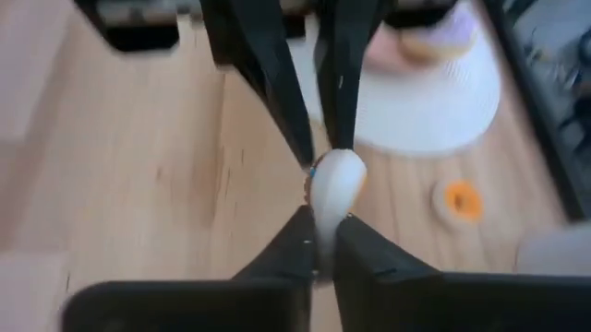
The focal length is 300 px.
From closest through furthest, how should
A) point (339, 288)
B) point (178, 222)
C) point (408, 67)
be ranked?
point (339, 288)
point (178, 222)
point (408, 67)

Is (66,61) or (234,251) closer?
(234,251)

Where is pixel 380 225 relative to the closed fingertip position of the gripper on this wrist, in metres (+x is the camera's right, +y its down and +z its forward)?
(0.067, 0.032, 0.158)

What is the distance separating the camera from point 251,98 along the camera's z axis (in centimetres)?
28.3

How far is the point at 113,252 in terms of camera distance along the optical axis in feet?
0.667

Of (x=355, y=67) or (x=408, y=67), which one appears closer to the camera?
(x=355, y=67)

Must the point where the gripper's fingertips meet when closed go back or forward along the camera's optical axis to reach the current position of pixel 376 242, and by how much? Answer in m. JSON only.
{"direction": "back", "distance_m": 0.033}

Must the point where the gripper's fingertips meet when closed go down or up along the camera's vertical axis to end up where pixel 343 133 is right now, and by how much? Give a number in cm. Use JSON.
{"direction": "up", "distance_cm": 3.3}

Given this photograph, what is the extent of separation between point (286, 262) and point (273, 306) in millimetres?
30

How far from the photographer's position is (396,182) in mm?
291

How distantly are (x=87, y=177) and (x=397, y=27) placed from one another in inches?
9.23

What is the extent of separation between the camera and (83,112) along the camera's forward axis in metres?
0.236

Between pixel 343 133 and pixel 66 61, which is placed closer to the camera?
pixel 343 133

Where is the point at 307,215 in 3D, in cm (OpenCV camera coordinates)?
(0.5, 1.5, 9.5)

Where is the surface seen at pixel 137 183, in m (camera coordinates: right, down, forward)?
(-0.117, 0.011, 0.225)

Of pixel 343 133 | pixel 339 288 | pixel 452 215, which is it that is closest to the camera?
pixel 339 288

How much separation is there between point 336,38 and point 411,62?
252mm

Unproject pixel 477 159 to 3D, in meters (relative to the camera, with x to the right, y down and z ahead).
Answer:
(0.206, -0.011, 0.334)

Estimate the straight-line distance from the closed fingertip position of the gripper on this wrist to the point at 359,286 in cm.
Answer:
4.0

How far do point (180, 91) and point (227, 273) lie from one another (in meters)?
0.161

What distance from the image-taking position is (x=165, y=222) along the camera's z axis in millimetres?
220

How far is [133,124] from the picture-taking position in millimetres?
243

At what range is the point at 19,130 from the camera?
0.218 meters

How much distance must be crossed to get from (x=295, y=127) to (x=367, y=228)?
52 mm

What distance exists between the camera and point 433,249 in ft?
0.894

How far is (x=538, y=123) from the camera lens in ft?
1.241

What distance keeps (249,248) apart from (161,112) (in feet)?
0.447
